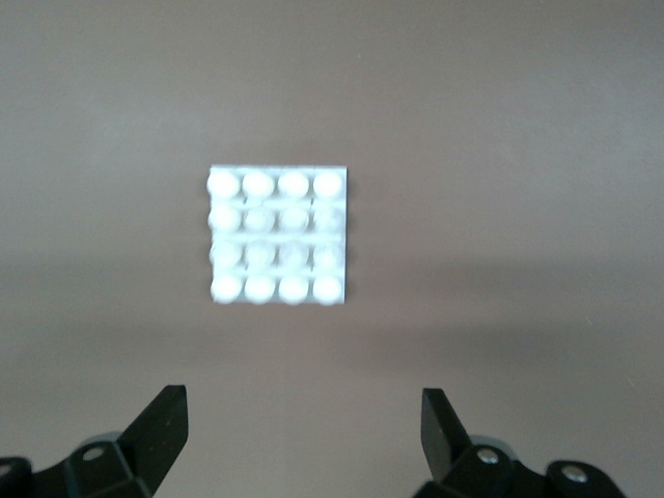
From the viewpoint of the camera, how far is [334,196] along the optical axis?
0.372m

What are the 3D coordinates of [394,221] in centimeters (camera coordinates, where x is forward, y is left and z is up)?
(38.3, -5.7, 2.8)

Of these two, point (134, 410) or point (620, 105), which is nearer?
point (620, 105)

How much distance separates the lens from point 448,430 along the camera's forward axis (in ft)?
0.387

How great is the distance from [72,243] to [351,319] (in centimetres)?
28.4

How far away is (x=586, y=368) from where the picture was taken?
1.312 feet

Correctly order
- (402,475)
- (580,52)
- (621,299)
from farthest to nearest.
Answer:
(402,475)
(621,299)
(580,52)

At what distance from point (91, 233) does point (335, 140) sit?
0.833ft

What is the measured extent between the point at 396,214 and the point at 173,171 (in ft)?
0.708

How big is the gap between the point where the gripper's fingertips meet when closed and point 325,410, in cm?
26.7

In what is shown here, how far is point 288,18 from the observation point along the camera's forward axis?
36.0 cm

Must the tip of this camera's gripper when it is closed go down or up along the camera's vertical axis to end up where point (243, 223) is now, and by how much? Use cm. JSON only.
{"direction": "up", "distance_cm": 8.5}

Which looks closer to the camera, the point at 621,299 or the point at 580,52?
the point at 580,52

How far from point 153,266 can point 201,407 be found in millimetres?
153

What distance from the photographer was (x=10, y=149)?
0.379 metres

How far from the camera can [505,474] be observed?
0.322 feet

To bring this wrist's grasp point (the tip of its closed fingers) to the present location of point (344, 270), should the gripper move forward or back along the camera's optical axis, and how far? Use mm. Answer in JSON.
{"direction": "forward", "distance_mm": 225}

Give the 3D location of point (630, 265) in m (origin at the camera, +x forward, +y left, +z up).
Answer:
(0.385, -0.286, -0.014)

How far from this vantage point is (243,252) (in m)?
0.386

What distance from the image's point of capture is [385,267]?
15.34 inches

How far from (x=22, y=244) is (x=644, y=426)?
2.140 feet

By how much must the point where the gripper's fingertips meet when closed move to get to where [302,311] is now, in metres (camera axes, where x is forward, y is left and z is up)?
(0.233, 0.021, -0.001)

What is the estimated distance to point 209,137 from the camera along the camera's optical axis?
0.375 meters

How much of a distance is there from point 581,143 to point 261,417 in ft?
1.348

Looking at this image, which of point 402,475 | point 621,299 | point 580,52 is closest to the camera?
point 580,52

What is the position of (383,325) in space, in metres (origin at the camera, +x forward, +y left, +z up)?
(0.397, -0.048, -0.074)
